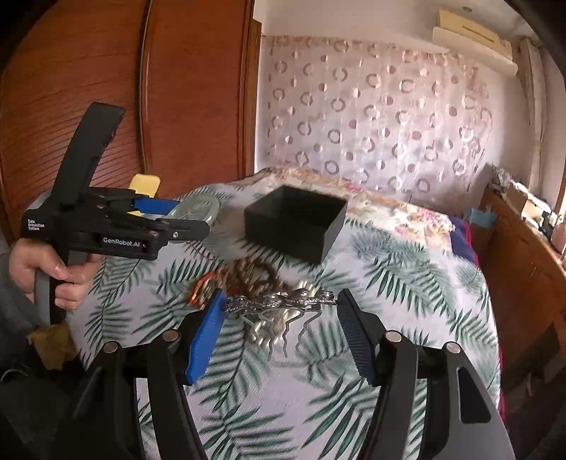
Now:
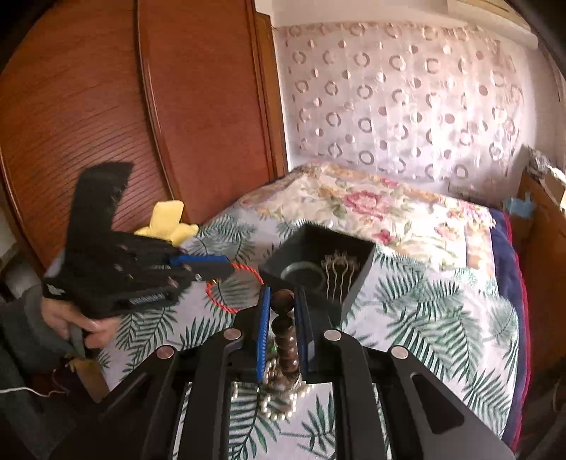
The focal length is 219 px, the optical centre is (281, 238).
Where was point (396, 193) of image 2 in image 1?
[359, 197]
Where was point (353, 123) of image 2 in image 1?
[322, 133]
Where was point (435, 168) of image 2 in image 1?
[398, 181]
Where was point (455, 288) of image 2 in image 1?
[421, 247]
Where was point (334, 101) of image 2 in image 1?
[307, 111]
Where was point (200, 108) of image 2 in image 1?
[185, 97]
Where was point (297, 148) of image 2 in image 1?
[265, 153]
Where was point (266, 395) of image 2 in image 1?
[254, 324]
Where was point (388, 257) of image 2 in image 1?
[357, 221]
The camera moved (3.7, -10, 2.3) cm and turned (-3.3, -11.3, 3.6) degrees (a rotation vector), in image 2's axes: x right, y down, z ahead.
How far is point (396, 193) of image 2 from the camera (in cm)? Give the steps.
In image 1: (359, 197)
Lens distortion: too large to triangulate
Estimated depth ≈ 112.5 cm
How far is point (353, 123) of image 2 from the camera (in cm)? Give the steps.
In image 1: (322, 133)
Lens distortion: too large to triangulate
Estimated depth ≈ 174.9 cm
